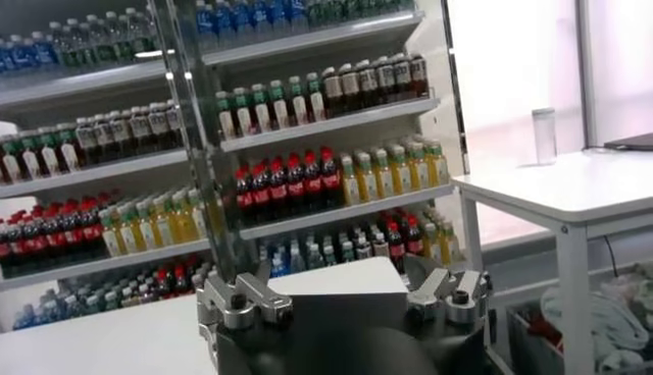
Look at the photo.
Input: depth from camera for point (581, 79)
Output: 2019 millimeters
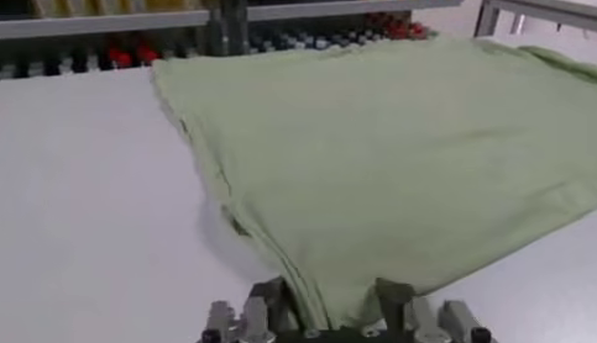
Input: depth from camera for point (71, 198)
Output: 304 millimeters
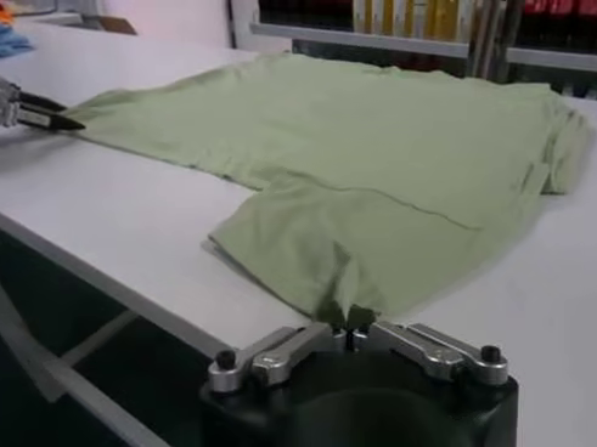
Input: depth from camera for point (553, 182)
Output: 352 millimeters
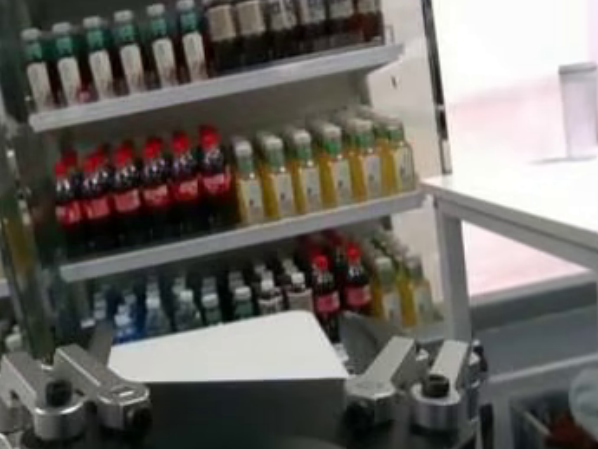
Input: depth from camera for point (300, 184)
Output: 1364 millimeters
